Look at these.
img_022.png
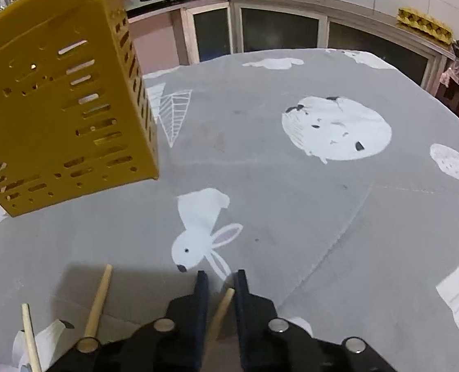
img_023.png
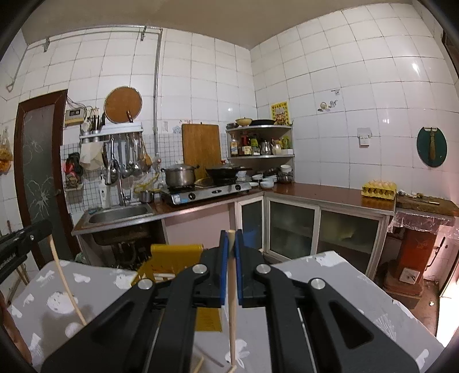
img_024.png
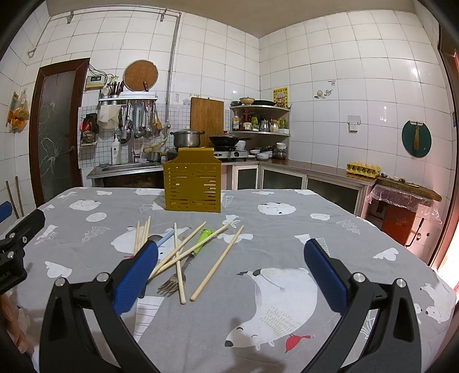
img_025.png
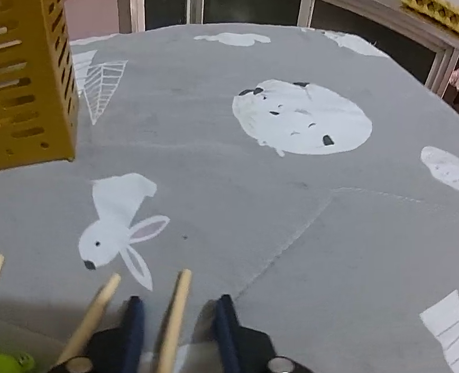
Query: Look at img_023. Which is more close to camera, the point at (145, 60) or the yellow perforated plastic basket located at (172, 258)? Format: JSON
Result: {"result": "yellow perforated plastic basket located at (172, 258)"}
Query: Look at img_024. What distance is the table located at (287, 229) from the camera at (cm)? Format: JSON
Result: {"result_cm": 37}
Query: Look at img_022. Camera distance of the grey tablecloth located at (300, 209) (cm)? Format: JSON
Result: {"result_cm": 15}
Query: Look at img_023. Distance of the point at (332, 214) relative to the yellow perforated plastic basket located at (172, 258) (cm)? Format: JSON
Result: {"result_cm": 114}
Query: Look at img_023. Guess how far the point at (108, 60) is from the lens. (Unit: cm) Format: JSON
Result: {"result_cm": 107}
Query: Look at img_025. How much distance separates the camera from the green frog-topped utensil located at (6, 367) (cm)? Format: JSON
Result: {"result_cm": 8}
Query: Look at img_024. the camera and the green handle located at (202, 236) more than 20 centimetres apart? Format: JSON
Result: {"result": true}
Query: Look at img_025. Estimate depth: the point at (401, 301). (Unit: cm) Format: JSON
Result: {"result_cm": 14}
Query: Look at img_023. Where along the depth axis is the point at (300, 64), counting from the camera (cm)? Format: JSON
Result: {"result_cm": 154}
